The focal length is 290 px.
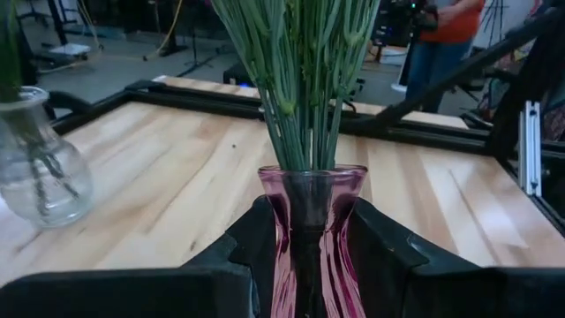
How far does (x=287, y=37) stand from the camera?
0.289ft

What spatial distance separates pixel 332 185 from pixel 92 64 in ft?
13.84

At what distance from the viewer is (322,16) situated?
86mm

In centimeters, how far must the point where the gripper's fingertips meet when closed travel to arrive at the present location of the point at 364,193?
30.2

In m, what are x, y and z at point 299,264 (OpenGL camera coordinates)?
(0.005, -0.033, -0.092)

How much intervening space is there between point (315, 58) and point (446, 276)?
70mm

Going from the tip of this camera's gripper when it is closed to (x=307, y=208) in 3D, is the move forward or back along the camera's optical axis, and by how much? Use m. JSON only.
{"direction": "back", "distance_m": 0.020}

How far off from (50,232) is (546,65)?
689mm

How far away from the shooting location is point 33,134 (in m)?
0.25

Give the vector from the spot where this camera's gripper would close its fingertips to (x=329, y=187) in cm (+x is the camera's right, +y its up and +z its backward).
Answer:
(0.4, 1.1, 2.1)

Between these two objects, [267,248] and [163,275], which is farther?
[267,248]

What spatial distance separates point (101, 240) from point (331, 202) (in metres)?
0.30

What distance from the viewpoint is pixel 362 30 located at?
91 mm

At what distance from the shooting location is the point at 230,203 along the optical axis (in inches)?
14.10

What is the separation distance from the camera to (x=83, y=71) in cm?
314.5

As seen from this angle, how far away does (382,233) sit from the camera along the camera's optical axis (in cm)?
7.4

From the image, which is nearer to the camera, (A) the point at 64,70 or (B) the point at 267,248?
(B) the point at 267,248

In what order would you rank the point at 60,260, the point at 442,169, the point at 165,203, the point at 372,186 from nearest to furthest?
the point at 60,260
the point at 165,203
the point at 372,186
the point at 442,169

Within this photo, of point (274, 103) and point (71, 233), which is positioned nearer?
point (274, 103)

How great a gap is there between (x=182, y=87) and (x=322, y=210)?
64.2 centimetres

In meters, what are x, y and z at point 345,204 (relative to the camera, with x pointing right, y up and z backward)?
(0.020, -0.014, -0.093)

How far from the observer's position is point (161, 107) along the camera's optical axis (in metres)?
0.60

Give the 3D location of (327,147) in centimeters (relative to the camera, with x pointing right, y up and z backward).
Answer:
(1.4, 0.5, -9.9)

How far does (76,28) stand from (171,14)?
133.3 cm

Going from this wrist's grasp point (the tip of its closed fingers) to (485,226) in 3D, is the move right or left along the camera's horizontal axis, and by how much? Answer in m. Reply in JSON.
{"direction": "right", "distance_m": 0.240}

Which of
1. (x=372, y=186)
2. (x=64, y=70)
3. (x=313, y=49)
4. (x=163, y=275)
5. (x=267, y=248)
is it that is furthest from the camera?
(x=64, y=70)

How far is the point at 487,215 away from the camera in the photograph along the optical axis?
0.37 meters
